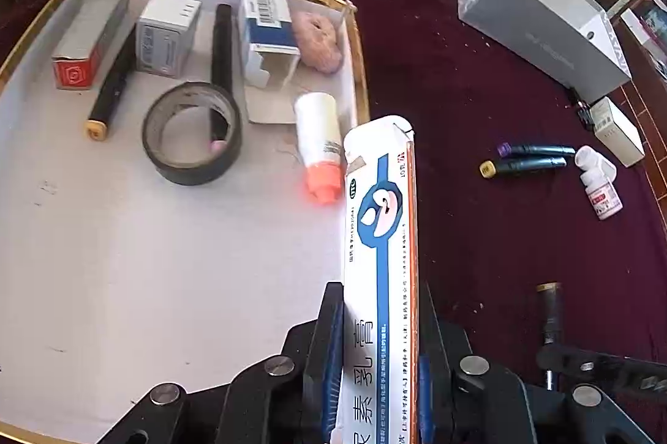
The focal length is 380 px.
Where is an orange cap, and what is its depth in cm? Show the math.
Location: (324, 181)
Endpoints: (324, 161), (324, 203)
Size in the image = 203 - 161 = 42 px
True size ~ 2.5 cm
Depth = focal length * true size / size in the image = 380 * 2.5 / 42 = 22.6 cm
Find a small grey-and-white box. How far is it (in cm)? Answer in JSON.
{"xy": [166, 34], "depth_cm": 18.5}
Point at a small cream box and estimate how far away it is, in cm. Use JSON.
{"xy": [619, 132], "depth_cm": 48.7}
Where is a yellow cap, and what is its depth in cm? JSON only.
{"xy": [97, 131], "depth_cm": 17.0}
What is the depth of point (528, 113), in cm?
41.8
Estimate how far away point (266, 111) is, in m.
0.237
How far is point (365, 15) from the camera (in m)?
0.352
